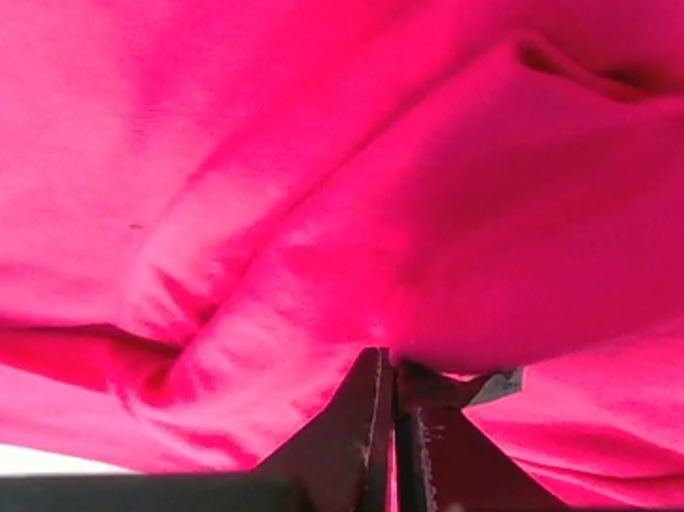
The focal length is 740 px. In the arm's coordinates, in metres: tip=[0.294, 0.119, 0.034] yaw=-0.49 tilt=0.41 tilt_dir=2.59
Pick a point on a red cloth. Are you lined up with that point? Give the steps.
Red cloth: pixel (628, 110)
Where the gripper would land: (434, 295)
Error right in the image ≈ 0.030 m
Error up in the image ≈ 0.061 m
Image right, in the arm's axes = (cos(yaw), sin(yaw)) = (cos(-0.49), sin(-0.49)) = (0.882, -0.471)
Image up, in the arm's axes = (-sin(yaw), cos(yaw)) = (0.471, 0.882)
Move = error right * image right + error up * image up = 0.030 * (0.882, -0.471) + 0.061 * (0.471, 0.882) = (0.055, 0.040) m
Goal = tip + move = (0.294, 0.119) + (0.055, 0.040) = (0.349, 0.159) m
Distance to move = sqrt(0.055^2 + 0.040^2) = 0.068 m
Lined up (within 0.02 m)? 0.068 >= 0.02, so no
